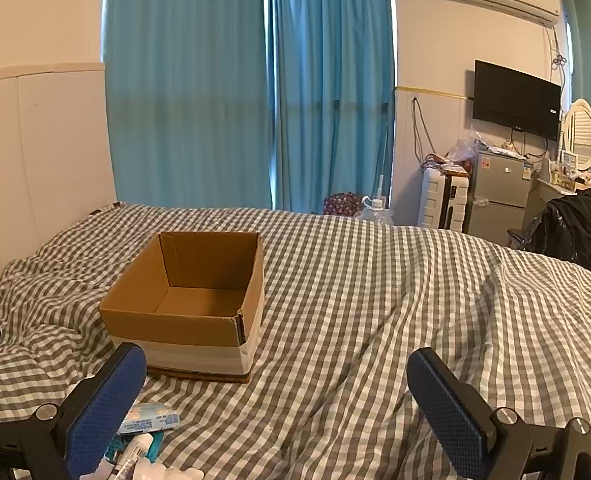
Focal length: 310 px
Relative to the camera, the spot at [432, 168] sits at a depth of 180.2 centimeters.
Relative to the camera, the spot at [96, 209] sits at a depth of 82.7 centimeters.
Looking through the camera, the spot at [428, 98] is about 189.5 centimeters away.
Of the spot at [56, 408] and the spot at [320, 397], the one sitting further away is the spot at [320, 397].
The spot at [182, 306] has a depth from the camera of 48.4 centimeters.
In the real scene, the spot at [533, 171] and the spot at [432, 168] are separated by 82.2 centimeters, point to point.
